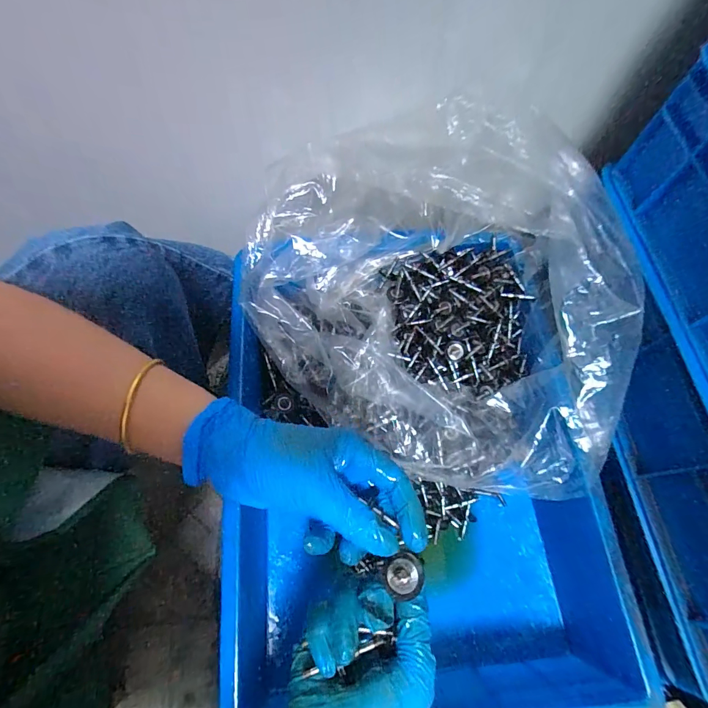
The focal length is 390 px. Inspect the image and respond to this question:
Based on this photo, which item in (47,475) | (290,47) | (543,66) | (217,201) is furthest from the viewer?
(217,201)

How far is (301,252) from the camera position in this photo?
1.334 feet

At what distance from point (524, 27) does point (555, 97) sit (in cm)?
9.4

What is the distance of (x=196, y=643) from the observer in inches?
23.09

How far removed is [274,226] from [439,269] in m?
0.19

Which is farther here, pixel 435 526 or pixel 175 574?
pixel 175 574

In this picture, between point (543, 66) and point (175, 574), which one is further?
point (175, 574)

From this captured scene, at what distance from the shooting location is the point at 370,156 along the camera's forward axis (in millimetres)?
407

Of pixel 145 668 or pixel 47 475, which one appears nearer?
pixel 47 475

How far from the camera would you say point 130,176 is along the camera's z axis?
0.45m

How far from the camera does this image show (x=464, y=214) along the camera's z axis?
0.47 m

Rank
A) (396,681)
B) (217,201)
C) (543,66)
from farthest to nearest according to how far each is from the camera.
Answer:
(217,201)
(543,66)
(396,681)

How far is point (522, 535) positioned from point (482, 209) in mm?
392

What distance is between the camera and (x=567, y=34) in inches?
14.80

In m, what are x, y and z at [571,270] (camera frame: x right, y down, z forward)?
(0.177, -0.068, 0.318)

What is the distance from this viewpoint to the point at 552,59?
0.39 meters

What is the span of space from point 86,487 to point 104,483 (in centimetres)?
1.3

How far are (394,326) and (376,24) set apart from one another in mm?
282

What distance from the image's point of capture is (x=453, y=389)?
1.471 feet

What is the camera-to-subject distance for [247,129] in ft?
1.23

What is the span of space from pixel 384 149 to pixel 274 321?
0.21 m

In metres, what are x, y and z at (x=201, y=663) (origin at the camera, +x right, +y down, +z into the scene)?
(-0.225, 0.456, 0.575)

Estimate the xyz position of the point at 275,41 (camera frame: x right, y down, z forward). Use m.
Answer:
(-0.051, -0.202, 0.252)
